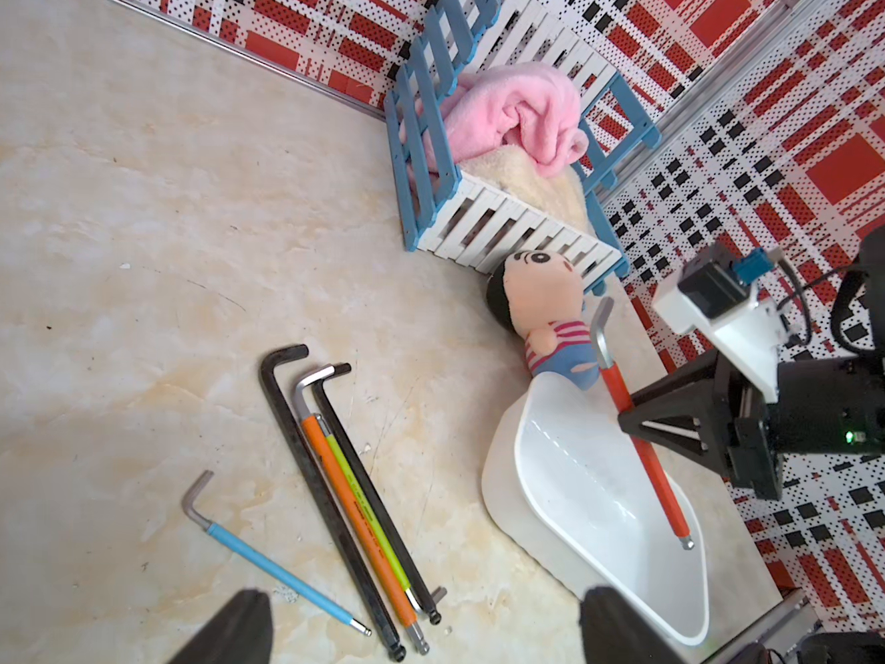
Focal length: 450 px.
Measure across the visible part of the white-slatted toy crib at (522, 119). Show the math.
Actual span ≈ 36.0 cm
Opposite edges: (485, 272), (548, 14)
Span in pixels = √((548 − 485)² + (272 − 14)²) = 266 px
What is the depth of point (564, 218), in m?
0.56
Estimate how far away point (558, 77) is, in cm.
53.7
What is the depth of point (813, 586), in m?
0.67
